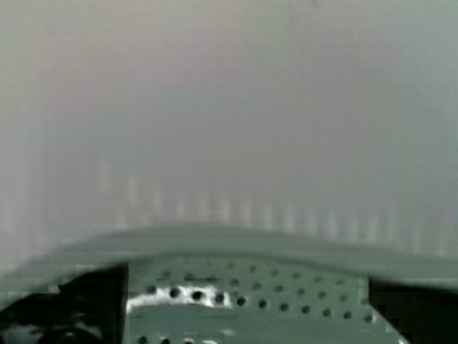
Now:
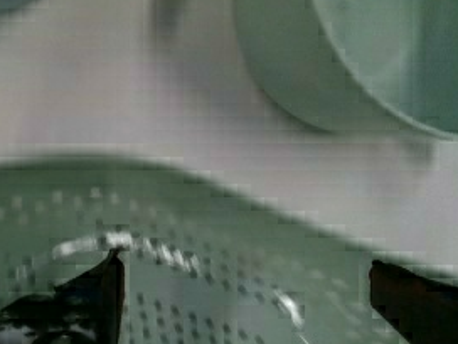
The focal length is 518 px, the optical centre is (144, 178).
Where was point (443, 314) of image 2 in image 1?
on the gripper
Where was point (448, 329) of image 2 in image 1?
on the gripper
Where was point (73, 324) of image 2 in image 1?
on the gripper
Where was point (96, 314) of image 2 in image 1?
on the gripper
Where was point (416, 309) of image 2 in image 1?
on the gripper
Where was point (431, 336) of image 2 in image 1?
on the gripper
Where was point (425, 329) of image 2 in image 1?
on the gripper
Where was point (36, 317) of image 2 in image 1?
on the gripper
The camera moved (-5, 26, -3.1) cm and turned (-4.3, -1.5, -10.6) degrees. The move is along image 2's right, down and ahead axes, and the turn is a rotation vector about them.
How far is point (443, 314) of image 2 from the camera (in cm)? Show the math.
Same point in image 1: it moves with the camera, so can't triangulate
Estimated depth: about 13.3 cm
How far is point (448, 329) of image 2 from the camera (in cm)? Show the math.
Same point in image 1: it moves with the camera, so can't triangulate
Estimated depth: about 13.1 cm
